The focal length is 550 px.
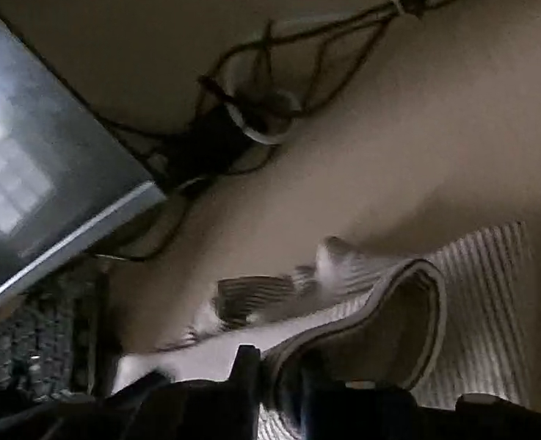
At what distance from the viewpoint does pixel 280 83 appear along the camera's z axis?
1.636 ft

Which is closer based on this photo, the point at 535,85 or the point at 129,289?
the point at 535,85

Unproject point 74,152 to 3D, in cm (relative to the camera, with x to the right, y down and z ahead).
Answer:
(-13.4, -4.7, 35.7)

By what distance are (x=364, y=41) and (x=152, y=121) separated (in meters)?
0.246

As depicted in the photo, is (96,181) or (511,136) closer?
(511,136)

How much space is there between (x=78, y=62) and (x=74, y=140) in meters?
0.228

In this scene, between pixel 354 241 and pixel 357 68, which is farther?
pixel 357 68

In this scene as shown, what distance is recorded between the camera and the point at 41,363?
0.487 m

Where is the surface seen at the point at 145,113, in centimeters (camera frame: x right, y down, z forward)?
(-13.4, -11.5, 57.0)

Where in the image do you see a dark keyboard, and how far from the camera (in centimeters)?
(49, 340), 49.2 centimeters

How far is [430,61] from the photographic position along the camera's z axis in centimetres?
40.2

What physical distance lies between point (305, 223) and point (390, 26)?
0.197 metres

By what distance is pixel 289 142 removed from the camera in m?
0.477

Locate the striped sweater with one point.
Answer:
(424, 311)

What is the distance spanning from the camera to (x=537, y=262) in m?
0.241

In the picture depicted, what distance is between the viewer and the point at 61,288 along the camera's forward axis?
0.525 meters

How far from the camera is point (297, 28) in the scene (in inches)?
18.55

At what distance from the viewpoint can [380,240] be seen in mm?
328

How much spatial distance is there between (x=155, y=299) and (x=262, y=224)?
0.413 feet
